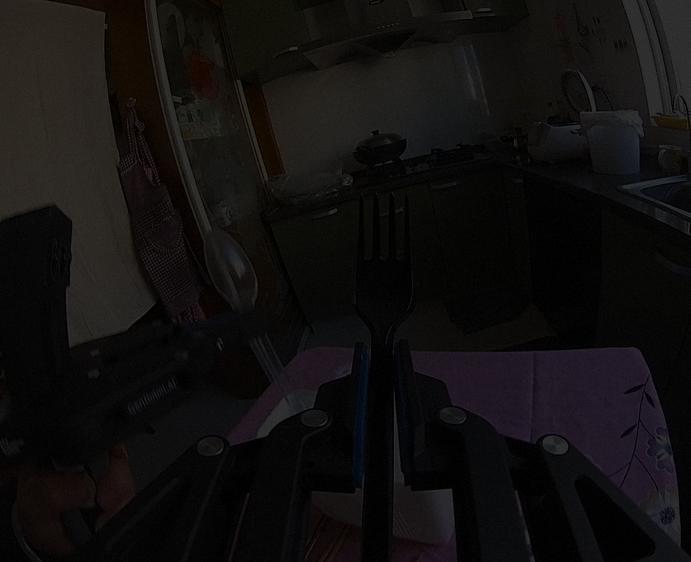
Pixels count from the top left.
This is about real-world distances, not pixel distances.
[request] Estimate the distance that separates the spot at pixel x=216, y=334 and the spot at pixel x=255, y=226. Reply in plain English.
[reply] 5.2 ft
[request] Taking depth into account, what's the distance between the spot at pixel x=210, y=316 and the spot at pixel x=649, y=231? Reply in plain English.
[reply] They're about 5.3 ft apart.
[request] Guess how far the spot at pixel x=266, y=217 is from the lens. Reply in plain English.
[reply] That's 5.7 ft.
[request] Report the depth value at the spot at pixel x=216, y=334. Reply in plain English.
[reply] 0.6 ft, roughly.
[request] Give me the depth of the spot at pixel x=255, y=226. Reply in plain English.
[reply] 5.5 ft, roughly.
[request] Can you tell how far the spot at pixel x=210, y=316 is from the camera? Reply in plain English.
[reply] Depth: 4.7 ft.
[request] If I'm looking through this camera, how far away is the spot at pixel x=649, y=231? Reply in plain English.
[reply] Roughly 1.7 ft from the viewpoint.
